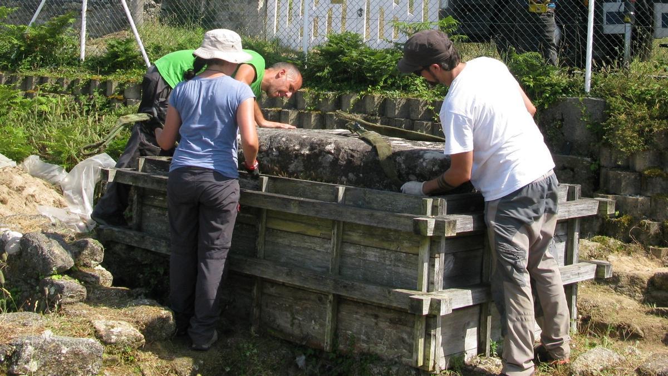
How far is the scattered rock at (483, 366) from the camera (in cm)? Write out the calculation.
Endpoints: (461, 368), (501, 367)
True size ≈ 23.4 cm
Size in pixels = √((501 - 461)² + (368 - 367)²) = 40 px
Focal length ≈ 730 px
Depth = focal length · true size / size in pixels = 730 · 23.4 / 40 = 427.1 cm
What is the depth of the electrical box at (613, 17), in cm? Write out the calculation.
Endpoints: (613, 2), (613, 34)
True size ≈ 33.8 cm
Size in pixels = 34 - 2 = 32 px
Depth = focal length · true size / size in pixels = 730 · 33.8 / 32 = 771.1 cm
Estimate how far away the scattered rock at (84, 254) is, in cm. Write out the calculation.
Endpoints: (68, 248), (104, 248)
True size ≈ 24.8 cm
Size in pixels = 104 - 68 = 36 px
Depth = focal length · true size / size in pixels = 730 · 24.8 / 36 = 502.9 cm
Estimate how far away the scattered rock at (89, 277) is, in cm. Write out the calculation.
Endpoints: (71, 271), (113, 278)
True size ≈ 29.1 cm
Size in pixels = √((113 - 71)² + (278 - 271)²) = 43 px
Depth = focal length · true size / size in pixels = 730 · 29.1 / 43 = 494.0 cm
